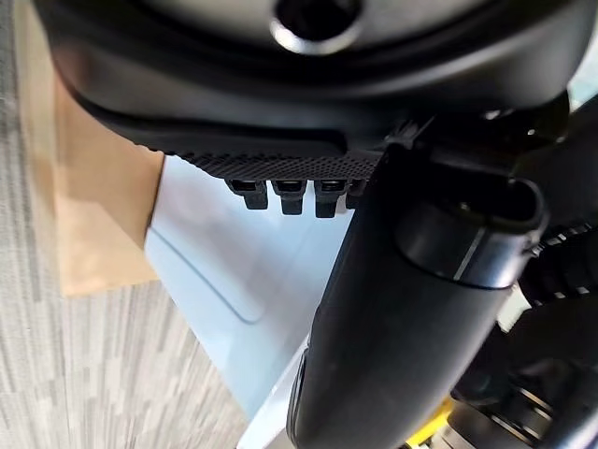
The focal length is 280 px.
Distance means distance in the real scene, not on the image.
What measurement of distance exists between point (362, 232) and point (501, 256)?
1.22 inches

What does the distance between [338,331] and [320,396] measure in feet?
0.084

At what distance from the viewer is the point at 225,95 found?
0.054 m

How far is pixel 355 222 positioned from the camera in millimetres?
75

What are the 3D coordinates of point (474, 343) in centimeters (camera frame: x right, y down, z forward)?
(4.3, 2.8, 7.3)

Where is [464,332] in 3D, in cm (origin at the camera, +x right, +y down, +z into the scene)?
(3.9, 2.4, 7.0)

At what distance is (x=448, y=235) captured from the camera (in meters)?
0.061

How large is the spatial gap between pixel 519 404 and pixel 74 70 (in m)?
0.231

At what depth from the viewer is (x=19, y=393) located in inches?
30.96

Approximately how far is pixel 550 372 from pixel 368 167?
16.1 cm

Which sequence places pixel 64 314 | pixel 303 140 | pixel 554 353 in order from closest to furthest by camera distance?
pixel 303 140, pixel 554 353, pixel 64 314

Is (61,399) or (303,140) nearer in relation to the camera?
(303,140)

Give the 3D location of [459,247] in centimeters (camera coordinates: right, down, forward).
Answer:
(3.3, 0.2, 6.2)

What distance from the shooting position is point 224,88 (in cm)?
5.3

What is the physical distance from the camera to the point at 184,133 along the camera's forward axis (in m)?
0.063

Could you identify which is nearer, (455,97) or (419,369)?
(455,97)

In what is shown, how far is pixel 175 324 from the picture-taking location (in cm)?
102.1

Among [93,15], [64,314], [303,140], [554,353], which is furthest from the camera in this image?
[64,314]

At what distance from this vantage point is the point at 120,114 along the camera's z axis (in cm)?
6.1

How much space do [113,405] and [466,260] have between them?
4.702 ft

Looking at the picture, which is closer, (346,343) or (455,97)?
(455,97)

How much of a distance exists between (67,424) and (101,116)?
1.396 metres

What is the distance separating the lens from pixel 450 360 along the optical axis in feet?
0.243
